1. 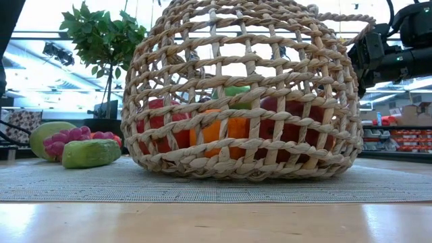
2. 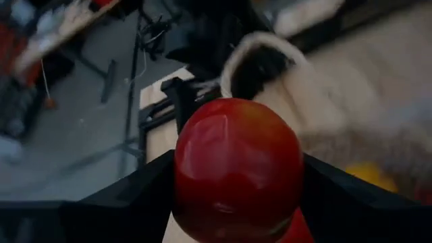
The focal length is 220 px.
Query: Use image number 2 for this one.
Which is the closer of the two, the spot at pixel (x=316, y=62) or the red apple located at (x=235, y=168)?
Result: red apple located at (x=235, y=168)
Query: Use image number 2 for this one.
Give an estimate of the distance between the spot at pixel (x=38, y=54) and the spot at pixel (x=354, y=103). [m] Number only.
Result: 2.64
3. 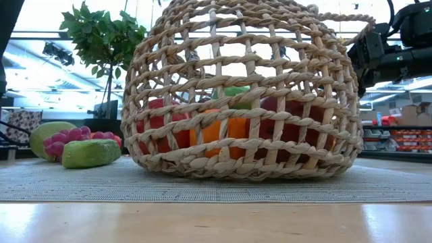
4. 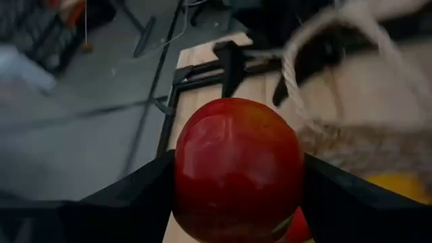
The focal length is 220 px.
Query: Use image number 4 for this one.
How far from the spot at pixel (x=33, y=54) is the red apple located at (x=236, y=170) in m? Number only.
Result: 4.31
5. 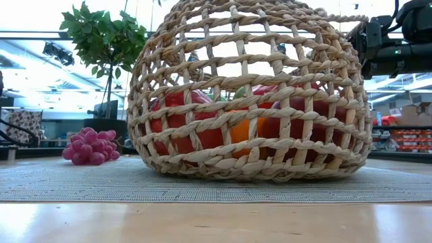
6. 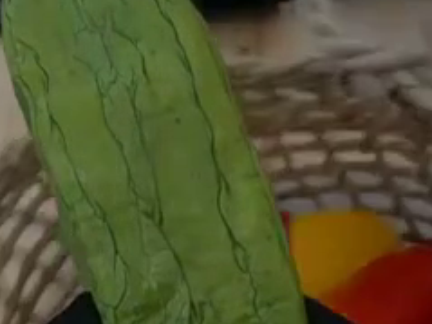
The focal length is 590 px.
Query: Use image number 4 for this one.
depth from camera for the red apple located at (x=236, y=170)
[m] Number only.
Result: 0.08
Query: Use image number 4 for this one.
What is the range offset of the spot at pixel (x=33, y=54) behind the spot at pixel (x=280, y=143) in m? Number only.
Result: 3.14
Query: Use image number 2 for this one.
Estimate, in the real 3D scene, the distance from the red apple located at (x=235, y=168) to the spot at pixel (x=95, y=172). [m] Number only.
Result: 2.39
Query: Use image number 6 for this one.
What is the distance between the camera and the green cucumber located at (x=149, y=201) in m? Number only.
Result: 0.09
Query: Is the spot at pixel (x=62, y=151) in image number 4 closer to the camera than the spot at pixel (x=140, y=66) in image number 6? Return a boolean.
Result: false
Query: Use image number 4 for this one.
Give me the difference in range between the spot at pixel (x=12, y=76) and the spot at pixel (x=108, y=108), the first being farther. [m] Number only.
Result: 0.49
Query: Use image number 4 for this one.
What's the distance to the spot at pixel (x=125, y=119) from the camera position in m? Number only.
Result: 2.18
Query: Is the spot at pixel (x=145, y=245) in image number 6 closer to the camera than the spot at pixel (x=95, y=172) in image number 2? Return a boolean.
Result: true
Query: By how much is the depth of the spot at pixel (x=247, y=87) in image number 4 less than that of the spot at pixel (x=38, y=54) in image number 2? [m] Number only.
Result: 1.53
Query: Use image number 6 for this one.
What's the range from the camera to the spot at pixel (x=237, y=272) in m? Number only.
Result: 0.09
